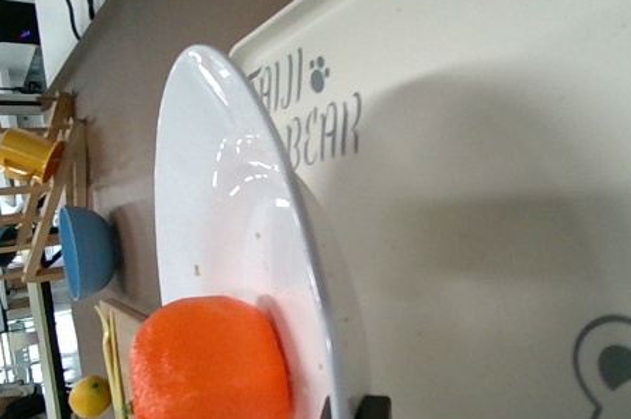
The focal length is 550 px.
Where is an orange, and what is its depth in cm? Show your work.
Pixel: (210, 383)
Opposite edges: (133, 389), (288, 381)
Size in the image = √((288 − 133)² + (389 − 381)²) = 155 px
Real size ≈ 5.9 cm
Distance from the camera = focal length × real size / size in the image = 550 × 5.9 / 155 = 20.9 cm
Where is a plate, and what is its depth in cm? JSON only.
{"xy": [244, 232], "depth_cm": 24.0}
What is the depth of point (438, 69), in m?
0.22
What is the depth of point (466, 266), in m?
0.22
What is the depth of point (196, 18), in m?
0.42
